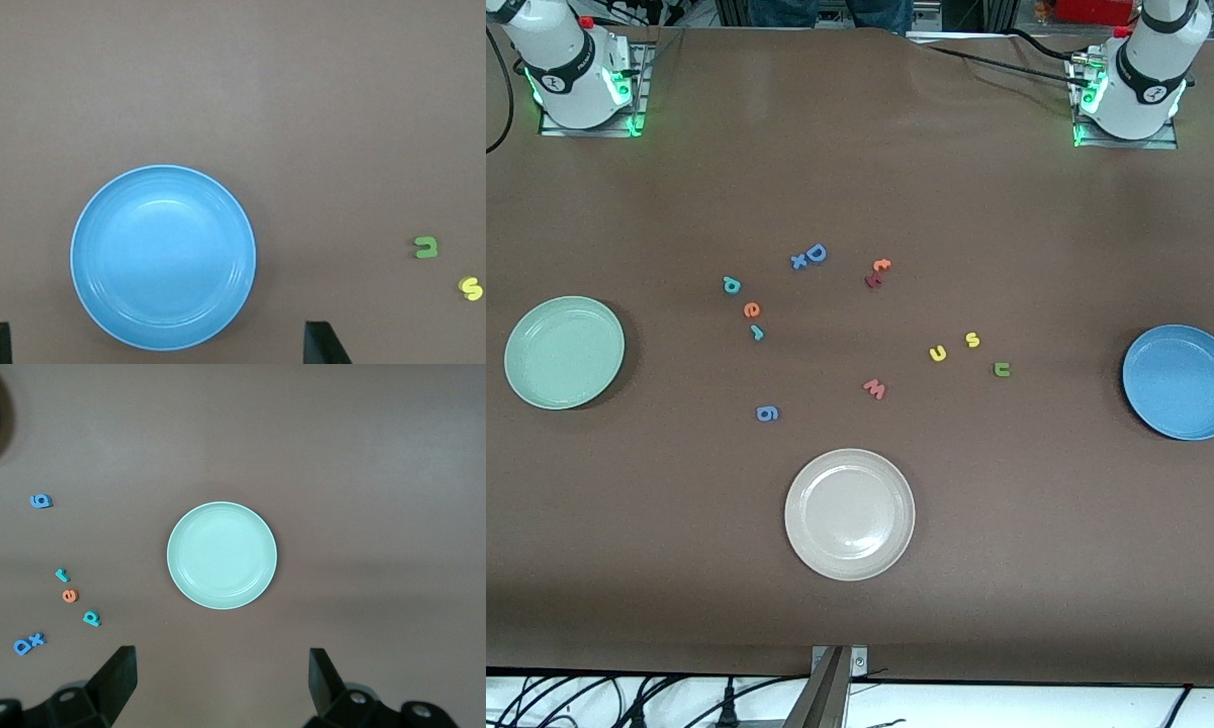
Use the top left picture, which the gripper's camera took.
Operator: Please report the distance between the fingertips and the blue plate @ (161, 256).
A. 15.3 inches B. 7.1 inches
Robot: A.
